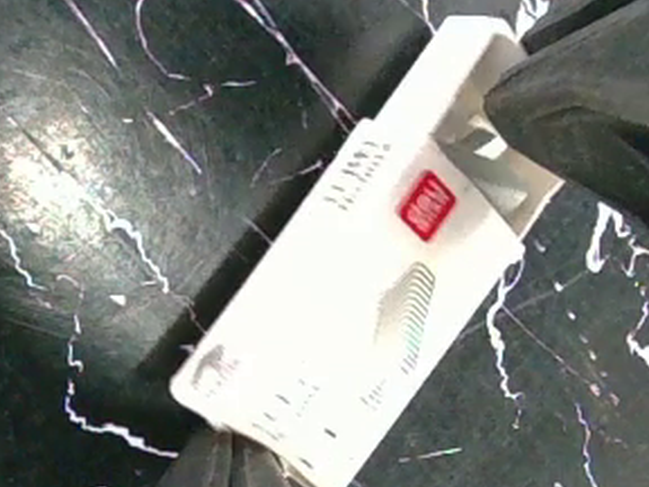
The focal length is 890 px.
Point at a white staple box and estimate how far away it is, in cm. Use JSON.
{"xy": [352, 282], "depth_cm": 13.2}
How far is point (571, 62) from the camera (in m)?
0.104
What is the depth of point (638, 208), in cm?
10.8
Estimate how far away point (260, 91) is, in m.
0.134
